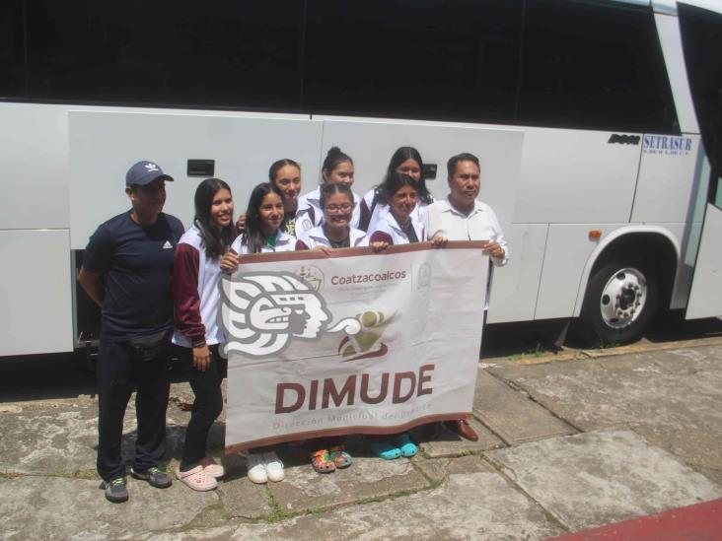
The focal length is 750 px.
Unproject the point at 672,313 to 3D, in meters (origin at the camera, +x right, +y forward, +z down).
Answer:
(3.12, 7.57, 0.44)

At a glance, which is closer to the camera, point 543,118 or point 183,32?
point 183,32

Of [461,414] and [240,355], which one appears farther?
[461,414]

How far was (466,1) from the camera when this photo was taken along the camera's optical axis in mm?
5664

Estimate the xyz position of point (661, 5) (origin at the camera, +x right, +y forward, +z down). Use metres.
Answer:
(2.55, 6.41, -2.25)

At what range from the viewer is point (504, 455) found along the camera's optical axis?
185 inches

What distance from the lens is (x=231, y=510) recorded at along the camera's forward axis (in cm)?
391

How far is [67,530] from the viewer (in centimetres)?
365

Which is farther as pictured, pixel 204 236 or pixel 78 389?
pixel 78 389

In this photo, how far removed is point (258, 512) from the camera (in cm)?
390

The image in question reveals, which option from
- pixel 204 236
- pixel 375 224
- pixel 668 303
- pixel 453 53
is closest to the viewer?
pixel 204 236

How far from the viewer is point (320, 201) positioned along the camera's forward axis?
445 centimetres

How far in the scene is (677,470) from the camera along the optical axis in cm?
464

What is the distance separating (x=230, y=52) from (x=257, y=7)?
0.36m

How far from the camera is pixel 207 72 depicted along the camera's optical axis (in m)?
4.96

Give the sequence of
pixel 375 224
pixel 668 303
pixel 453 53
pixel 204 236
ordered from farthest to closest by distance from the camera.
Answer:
pixel 668 303 > pixel 453 53 > pixel 375 224 > pixel 204 236

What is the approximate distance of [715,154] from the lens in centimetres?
686

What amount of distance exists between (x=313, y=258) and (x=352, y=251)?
0.78ft

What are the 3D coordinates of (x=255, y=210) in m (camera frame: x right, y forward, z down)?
(-0.56, 3.99, -0.32)

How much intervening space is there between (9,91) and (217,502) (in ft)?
8.96

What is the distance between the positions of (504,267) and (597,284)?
45.4 inches

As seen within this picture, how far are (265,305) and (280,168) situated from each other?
0.97 m

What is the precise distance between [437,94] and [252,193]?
2270 mm
